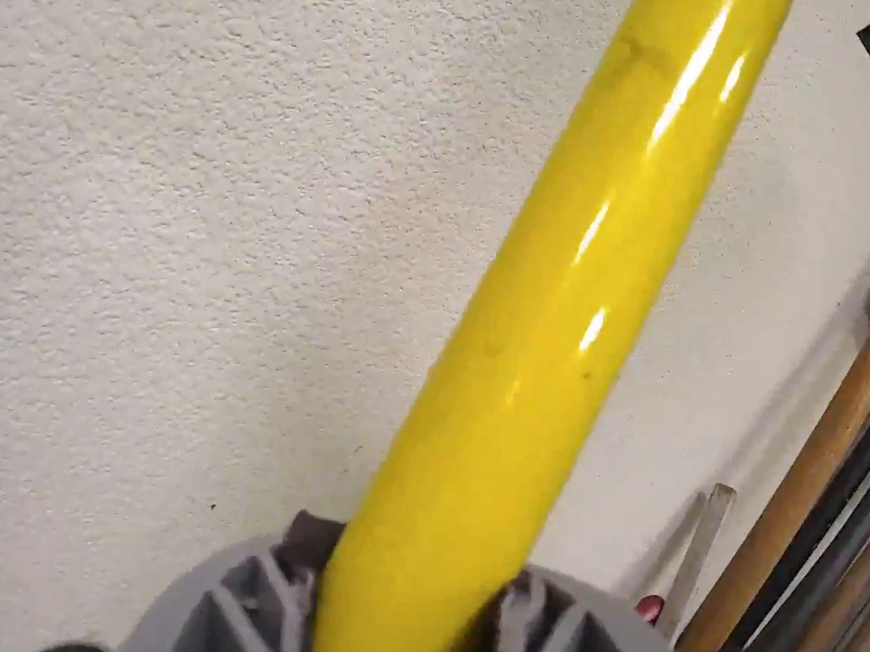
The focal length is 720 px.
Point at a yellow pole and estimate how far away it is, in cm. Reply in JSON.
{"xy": [482, 457], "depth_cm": 10.4}
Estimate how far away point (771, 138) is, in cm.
50.5
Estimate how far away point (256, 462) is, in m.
0.379
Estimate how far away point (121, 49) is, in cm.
26.5
